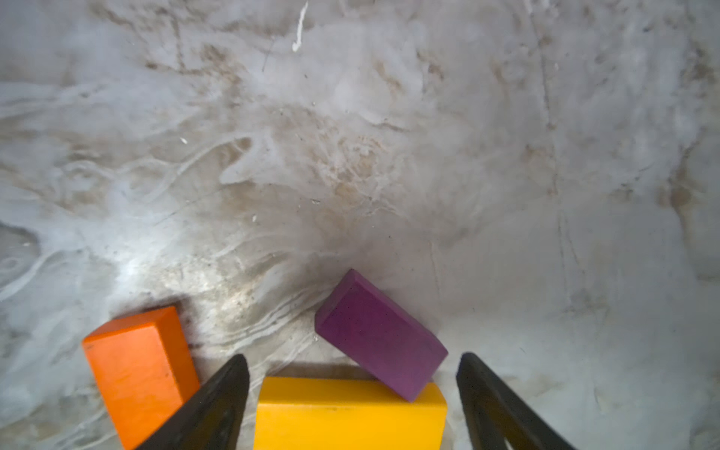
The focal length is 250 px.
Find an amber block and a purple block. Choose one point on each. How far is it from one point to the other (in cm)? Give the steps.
Amber block: at (351, 413), depth ≈ 11.7 cm
Purple block: at (379, 334), depth ≈ 11.2 cm
Difference in the image plane ≈ 3.8 cm
Depth difference = 11.7 - 11.2 = 0.5 cm
Straight-line distance = sqrt(difference in the image plane^2 + depth difference^2) = sqrt(3.8^2 + 0.5^2) = 3.8 cm
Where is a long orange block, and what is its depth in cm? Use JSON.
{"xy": [139, 370], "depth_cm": 10.1}
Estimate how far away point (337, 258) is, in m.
0.120
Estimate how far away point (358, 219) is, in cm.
11.8
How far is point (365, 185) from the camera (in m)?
0.116
